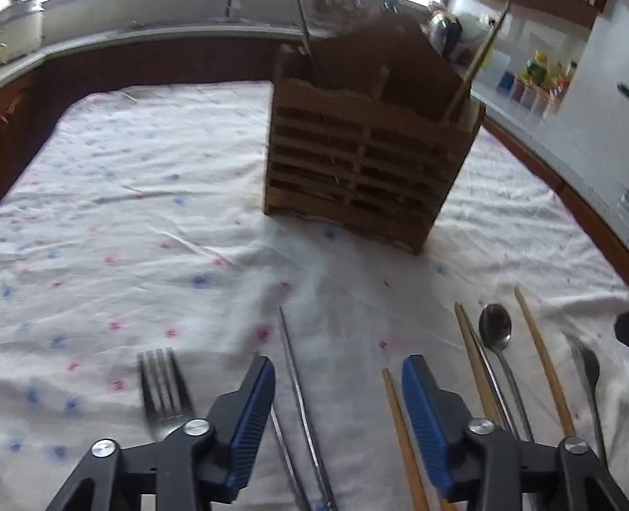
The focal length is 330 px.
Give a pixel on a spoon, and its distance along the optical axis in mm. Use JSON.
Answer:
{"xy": [494, 328], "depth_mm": 213}

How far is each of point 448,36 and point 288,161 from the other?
4.394 ft

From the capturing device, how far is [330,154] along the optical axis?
23.8 cm

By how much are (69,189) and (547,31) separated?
1627 mm

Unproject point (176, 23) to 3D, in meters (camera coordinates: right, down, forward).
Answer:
(-0.686, -1.130, 1.210)

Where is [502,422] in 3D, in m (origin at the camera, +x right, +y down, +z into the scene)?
(0.121, 0.108, 0.169)

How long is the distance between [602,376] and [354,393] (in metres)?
0.24

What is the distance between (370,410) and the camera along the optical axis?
0.17 meters

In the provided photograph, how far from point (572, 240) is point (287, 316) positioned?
1.351 ft

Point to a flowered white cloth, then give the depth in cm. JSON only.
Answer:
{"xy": [118, 211], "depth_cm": 25.4}

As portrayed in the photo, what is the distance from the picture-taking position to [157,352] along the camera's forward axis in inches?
6.32

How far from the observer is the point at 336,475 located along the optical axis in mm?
140

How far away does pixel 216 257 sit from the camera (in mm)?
234

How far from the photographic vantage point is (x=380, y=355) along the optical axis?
19.8 centimetres

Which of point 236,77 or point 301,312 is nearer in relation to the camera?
point 301,312

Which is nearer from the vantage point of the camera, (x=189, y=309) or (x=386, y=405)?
(x=386, y=405)

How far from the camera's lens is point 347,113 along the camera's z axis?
214 millimetres

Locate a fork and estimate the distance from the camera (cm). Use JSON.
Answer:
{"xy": [584, 363], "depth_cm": 20.5}

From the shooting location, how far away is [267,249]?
0.816ft

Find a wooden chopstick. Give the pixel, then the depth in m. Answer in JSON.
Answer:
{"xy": [406, 455], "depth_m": 0.151}

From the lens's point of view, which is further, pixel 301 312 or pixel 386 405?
pixel 301 312

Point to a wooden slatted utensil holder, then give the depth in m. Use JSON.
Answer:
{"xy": [365, 154], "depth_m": 0.232}
